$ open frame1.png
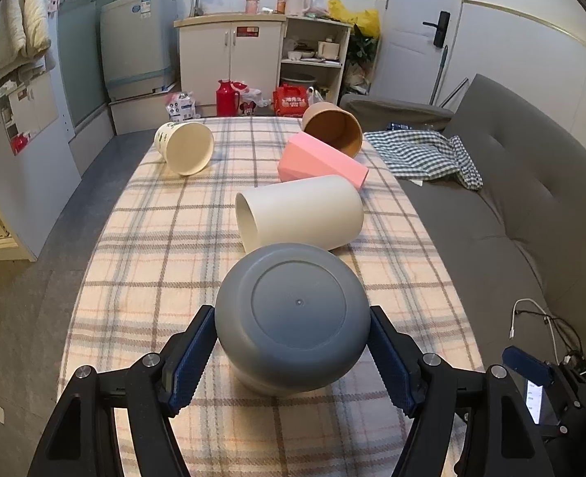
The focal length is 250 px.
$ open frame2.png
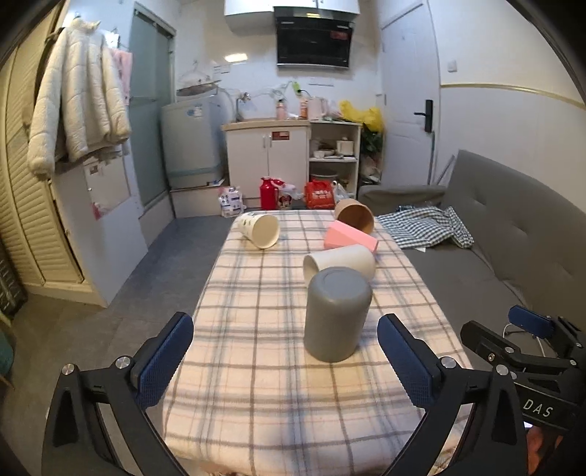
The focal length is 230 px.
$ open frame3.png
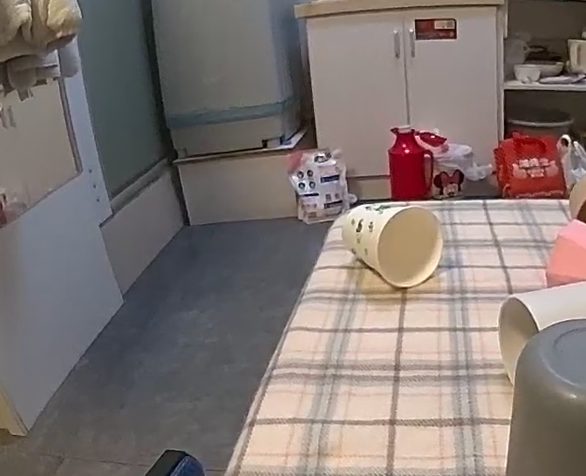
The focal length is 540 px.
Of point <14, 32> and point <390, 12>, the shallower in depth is point <14, 32>.
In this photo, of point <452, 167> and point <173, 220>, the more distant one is point <173, 220>.
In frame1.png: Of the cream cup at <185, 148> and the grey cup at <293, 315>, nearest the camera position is the grey cup.
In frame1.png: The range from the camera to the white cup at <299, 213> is 193mm.
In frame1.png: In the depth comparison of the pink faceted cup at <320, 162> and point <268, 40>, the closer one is the pink faceted cup at <320, 162>.
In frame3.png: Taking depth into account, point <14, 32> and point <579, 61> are 1924mm apart.
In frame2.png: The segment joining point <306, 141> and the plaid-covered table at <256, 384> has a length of 1926mm.
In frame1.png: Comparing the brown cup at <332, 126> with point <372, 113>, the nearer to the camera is the brown cup at <332, 126>.
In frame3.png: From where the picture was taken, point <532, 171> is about 1759mm away.
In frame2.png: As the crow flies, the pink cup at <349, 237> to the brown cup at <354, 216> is 134mm.
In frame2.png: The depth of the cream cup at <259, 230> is 457mm.
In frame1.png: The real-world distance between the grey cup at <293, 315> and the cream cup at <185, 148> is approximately 285mm.
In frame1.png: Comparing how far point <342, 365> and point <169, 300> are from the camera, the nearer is point <342, 365>.
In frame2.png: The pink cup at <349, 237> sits 404mm from the camera.
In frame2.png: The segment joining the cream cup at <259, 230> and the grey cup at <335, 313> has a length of 289mm.
